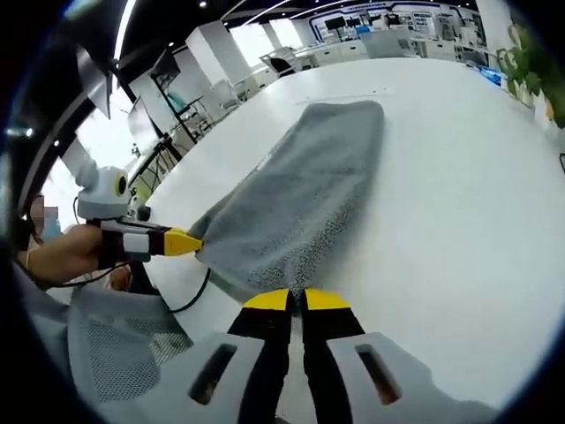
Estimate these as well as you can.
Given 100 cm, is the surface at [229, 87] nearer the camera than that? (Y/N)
N
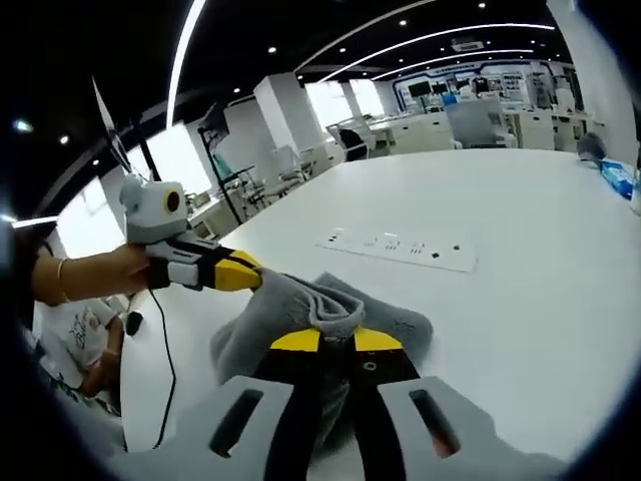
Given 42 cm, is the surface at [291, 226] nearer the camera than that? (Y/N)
N
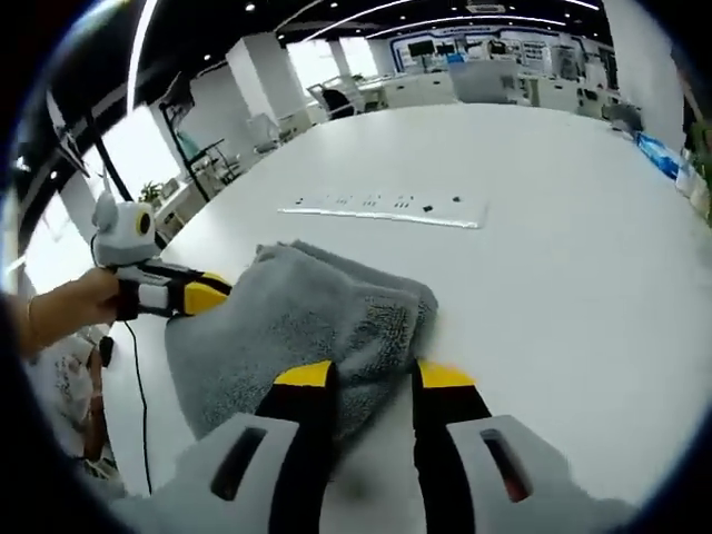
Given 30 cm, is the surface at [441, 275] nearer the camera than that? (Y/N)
Y
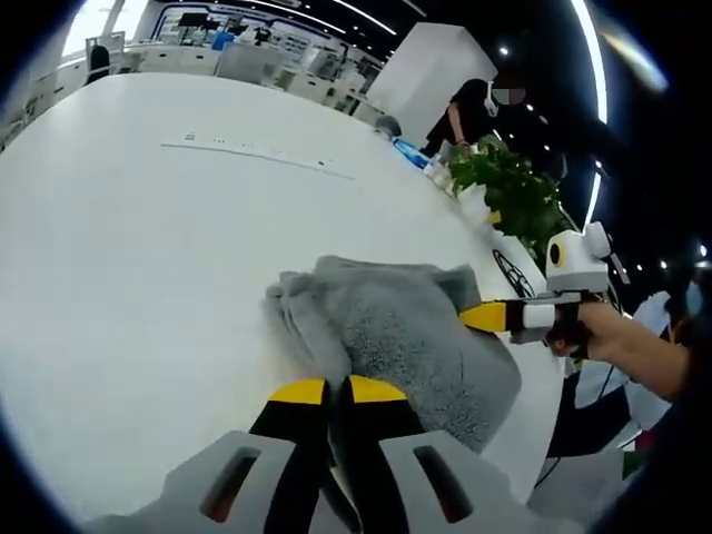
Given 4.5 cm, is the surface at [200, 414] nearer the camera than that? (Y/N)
N
